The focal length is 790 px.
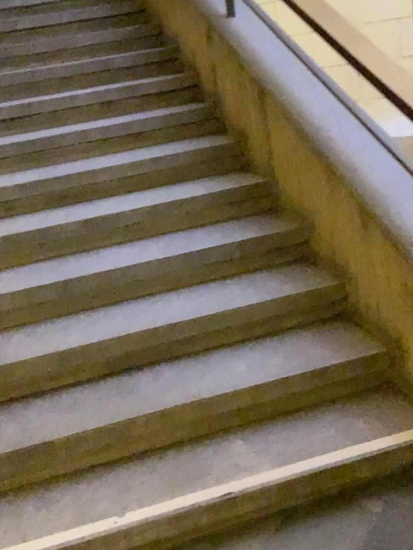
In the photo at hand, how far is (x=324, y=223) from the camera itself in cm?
311

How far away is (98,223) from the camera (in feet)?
11.3

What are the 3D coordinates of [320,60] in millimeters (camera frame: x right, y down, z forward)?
(435, -816, 2944)

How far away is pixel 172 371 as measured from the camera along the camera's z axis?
2.85 meters

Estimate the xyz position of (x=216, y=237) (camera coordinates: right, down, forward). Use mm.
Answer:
(45, -160, 3355)

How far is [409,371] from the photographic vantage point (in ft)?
8.73

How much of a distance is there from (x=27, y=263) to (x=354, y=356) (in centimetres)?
137

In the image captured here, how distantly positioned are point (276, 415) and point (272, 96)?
1.43 m

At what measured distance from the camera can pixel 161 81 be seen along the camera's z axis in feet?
14.3

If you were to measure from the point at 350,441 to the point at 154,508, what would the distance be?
644 mm

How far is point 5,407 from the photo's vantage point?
2748mm

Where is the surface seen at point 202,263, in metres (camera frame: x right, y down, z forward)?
(-0.02, -0.05, 3.25)

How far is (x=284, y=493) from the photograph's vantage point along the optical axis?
2.41 meters

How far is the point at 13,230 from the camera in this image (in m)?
3.38

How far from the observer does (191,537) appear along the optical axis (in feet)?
7.78

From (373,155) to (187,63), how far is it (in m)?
1.69
